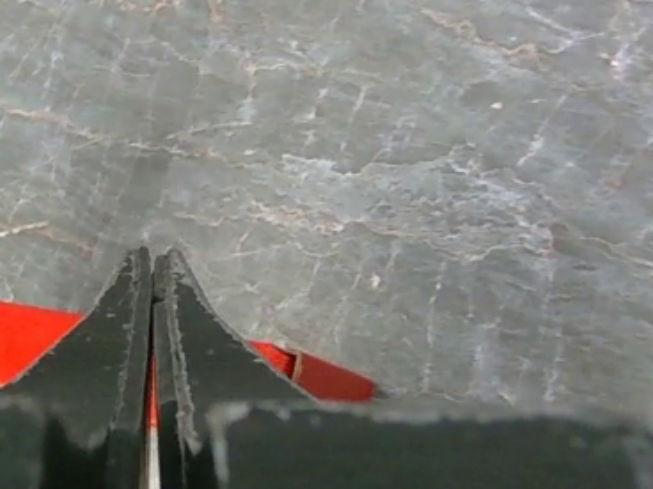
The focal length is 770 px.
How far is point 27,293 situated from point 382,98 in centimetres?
16.3

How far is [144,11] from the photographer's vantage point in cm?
33.2

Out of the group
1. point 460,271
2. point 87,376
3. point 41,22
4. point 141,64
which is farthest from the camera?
point 41,22

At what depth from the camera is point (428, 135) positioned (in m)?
0.283

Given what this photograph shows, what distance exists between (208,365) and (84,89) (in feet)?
0.887

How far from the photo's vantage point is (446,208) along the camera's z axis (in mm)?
273

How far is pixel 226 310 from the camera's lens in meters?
0.282

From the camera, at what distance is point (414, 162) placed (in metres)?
0.281

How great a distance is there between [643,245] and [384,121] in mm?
91

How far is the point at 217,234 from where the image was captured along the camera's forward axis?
29.2 centimetres

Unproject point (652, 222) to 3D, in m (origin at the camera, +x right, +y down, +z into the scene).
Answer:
(0.096, -0.008, 0.258)

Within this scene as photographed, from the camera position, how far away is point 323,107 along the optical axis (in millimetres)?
296

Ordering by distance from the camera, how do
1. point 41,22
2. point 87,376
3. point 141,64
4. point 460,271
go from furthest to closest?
point 41,22, point 141,64, point 460,271, point 87,376

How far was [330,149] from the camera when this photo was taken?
290 mm

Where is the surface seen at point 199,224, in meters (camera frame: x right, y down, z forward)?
(-0.049, -0.008, 0.295)

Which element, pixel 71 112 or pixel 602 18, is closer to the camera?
pixel 602 18

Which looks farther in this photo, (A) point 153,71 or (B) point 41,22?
(B) point 41,22

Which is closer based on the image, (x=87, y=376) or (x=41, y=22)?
(x=87, y=376)

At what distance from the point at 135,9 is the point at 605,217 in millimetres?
209

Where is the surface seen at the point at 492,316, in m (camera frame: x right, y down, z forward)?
(0.050, 0.022, 0.260)

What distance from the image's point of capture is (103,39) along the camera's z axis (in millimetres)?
333

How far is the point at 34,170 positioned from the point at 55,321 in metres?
0.139

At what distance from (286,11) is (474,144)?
9.6 centimetres
